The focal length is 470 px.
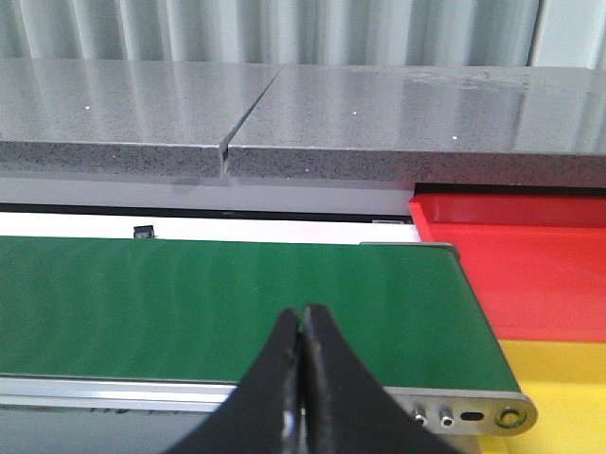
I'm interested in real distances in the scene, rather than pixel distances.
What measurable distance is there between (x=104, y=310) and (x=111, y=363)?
0.166 feet

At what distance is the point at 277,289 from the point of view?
1.058 feet

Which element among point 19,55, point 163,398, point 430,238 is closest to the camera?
point 163,398

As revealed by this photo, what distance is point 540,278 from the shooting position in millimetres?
454

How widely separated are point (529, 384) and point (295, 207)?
12.53 inches

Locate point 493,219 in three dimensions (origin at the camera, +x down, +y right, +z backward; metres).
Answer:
(0.005, 0.224, -0.542)

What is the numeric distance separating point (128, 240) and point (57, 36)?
99.7cm

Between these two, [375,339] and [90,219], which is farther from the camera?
[90,219]

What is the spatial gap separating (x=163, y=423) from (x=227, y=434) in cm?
22.1

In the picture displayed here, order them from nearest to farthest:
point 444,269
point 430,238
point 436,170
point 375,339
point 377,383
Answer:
point 377,383 → point 375,339 → point 444,269 → point 430,238 → point 436,170

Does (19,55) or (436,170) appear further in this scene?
(19,55)

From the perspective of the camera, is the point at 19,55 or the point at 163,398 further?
the point at 19,55

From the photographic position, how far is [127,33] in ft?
3.596

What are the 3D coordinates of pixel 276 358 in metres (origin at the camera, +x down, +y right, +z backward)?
(0.027, -0.004, -0.087)

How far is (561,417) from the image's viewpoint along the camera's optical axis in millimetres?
307

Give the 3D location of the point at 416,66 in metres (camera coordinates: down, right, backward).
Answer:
(-0.325, 0.253, -1.021)

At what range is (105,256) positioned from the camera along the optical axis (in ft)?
1.182

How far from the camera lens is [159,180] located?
56.7 centimetres

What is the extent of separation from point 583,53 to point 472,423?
989mm

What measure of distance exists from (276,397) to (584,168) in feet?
1.734

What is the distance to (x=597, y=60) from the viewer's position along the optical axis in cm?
97.5

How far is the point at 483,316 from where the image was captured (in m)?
0.299

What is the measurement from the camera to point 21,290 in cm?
32.1
